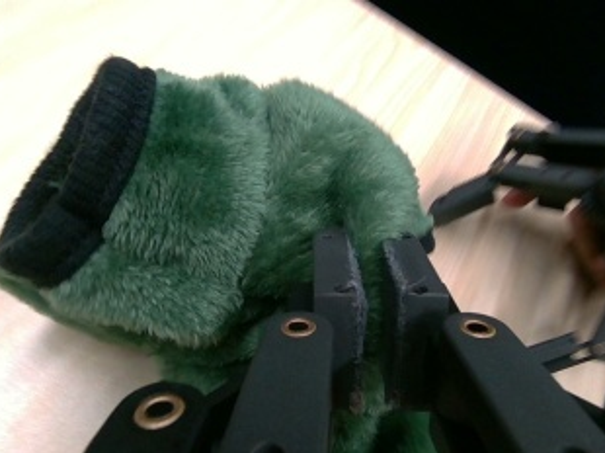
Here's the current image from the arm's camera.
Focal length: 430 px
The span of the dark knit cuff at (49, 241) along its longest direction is 0.052 m.
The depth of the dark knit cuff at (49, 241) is 0.090 m.
